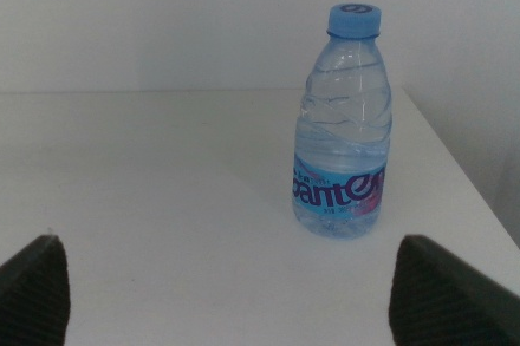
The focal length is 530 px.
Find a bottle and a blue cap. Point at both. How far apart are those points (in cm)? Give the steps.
Bottle: at (342, 137), depth ≈ 36.4 cm
Blue cap: at (356, 17), depth ≈ 33.5 cm
Offset across the image ≈ 7.5 cm
Depth offset = 36.4 - 33.5 = 2.9 cm
Total distance = √(offset across the image² + depth offset²) = √(7.5² + 2.9²) = 8.0 cm
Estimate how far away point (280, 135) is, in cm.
54.5
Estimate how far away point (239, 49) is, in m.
0.617
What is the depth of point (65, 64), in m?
0.629
